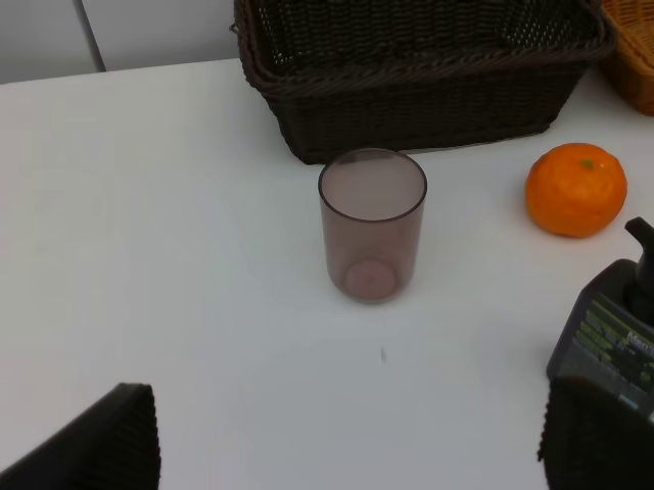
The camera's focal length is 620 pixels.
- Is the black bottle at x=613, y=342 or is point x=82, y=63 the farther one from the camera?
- Point x=82, y=63.
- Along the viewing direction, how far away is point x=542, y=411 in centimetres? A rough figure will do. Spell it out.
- Forty centimetres.
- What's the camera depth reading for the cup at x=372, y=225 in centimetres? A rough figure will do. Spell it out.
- Thirty-eight centimetres.
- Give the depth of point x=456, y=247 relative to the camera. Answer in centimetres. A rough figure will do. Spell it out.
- Forty-nine centimetres.
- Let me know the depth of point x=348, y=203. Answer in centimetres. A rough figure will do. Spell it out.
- Forty-three centimetres.
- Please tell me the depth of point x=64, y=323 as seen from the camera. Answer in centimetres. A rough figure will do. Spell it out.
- Forty-six centimetres.
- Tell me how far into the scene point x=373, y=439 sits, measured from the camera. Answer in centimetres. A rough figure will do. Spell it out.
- Thirty-nine centimetres.
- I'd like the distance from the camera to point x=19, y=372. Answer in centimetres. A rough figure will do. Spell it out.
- Forty-three centimetres.
